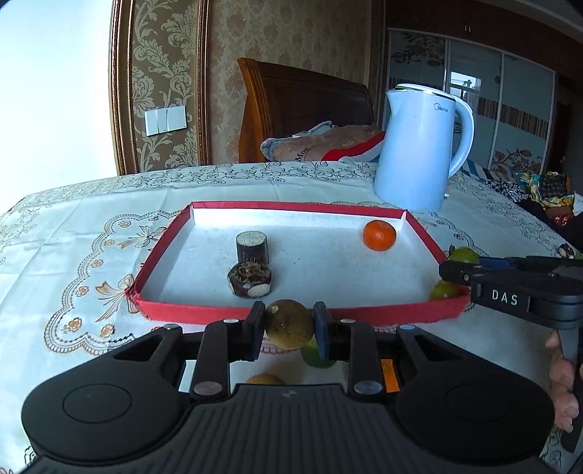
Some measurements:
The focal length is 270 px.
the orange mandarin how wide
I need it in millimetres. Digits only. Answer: 46
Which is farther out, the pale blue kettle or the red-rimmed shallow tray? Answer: pale blue kettle
